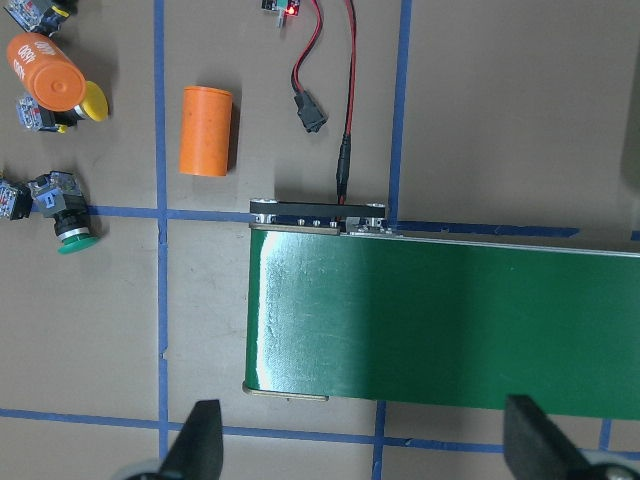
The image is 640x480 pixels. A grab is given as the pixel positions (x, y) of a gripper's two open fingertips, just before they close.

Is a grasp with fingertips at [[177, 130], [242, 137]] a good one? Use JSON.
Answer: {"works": true}

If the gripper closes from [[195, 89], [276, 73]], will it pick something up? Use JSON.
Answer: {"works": false, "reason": "finger_hits_object"}

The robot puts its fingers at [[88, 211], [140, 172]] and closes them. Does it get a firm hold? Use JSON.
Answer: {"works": false, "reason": "finger_hits_object"}

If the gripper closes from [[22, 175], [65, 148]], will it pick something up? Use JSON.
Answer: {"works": false, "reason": "misses"}

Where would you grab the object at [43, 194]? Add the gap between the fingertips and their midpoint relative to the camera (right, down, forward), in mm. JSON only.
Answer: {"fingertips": [[53, 221], [93, 201]], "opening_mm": 50, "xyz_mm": [-260, -32, 483]}

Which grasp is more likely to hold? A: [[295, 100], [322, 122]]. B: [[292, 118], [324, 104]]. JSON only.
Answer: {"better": "B", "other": "too_narrow"}

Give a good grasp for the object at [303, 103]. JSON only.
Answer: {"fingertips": [[290, 124], [324, 99]]}

